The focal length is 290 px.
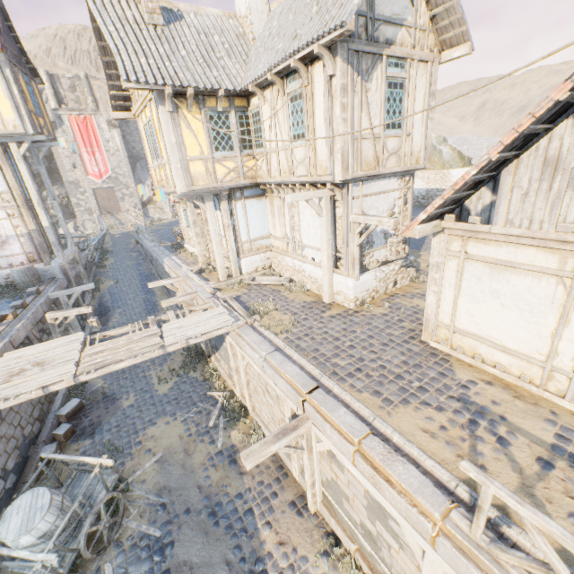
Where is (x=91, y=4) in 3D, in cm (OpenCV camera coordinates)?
(-582, -844, 856)

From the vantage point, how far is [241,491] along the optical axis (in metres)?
7.61

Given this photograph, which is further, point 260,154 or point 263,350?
point 260,154

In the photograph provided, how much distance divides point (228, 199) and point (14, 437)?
10.3 meters

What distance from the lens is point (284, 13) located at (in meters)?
9.20

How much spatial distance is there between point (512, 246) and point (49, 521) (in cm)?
1051

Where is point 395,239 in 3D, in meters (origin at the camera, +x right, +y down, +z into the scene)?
(2.88, -1.28, 7.64)

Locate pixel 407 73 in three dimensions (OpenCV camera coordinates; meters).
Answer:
(3.36, -5.93, 7.98)

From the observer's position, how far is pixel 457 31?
801 cm

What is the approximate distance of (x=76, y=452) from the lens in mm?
9195

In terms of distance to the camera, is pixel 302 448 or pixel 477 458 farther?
pixel 302 448

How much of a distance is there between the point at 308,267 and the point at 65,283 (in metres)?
13.6

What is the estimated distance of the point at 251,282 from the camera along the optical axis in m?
12.0

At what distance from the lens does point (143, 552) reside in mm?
6551

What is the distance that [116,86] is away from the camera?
10938mm

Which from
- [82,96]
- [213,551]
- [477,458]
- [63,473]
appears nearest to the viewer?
[477,458]

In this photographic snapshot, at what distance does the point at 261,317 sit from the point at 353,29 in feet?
24.9

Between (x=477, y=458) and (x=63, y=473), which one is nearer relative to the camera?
(x=477, y=458)

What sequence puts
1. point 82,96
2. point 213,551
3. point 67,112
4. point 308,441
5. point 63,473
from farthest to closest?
point 82,96
point 67,112
point 63,473
point 213,551
point 308,441

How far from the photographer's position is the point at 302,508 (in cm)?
709

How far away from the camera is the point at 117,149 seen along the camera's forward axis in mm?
43438

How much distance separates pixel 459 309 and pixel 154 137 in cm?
1121

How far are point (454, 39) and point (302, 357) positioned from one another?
9942 mm
